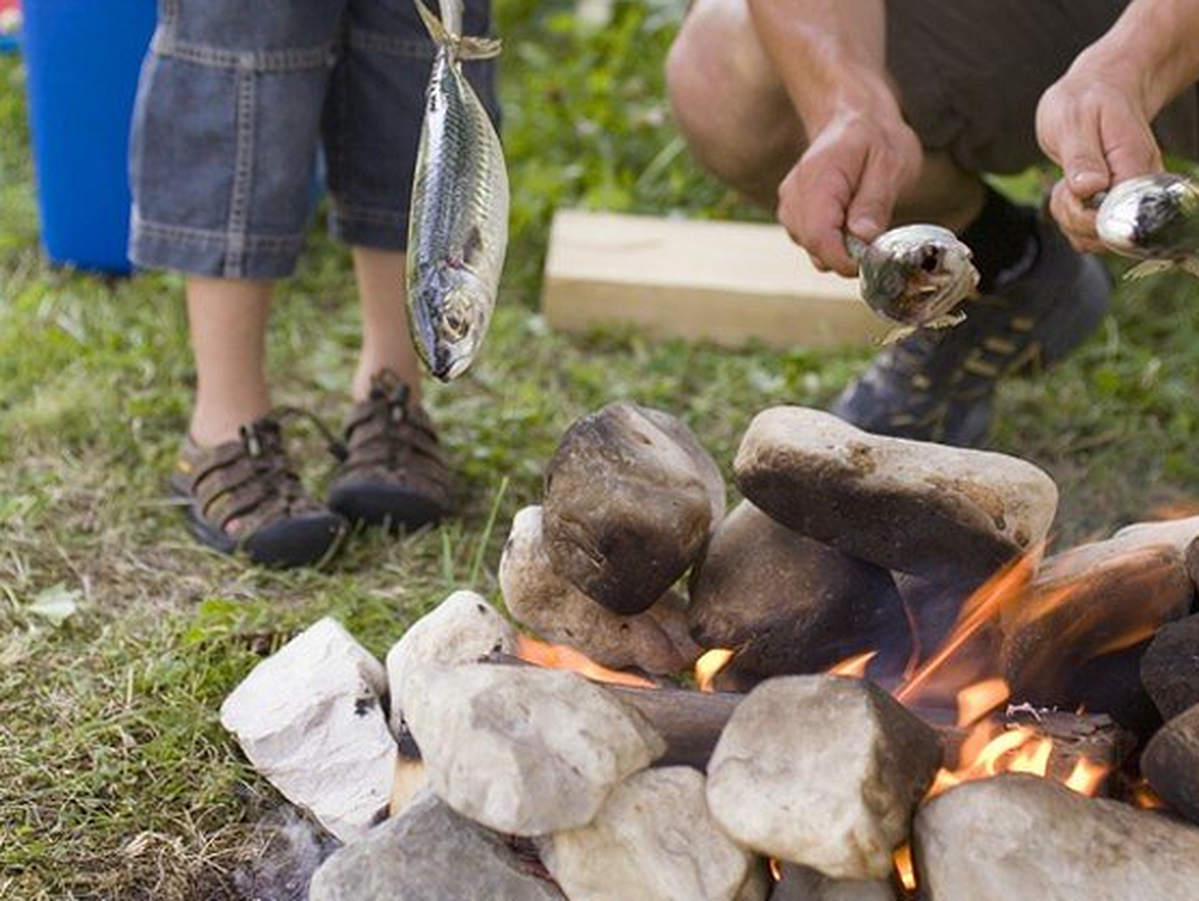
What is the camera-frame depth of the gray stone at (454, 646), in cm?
186.1
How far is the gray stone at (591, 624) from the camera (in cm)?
198.0
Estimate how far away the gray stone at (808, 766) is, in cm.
160.4
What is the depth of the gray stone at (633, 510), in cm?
189.4
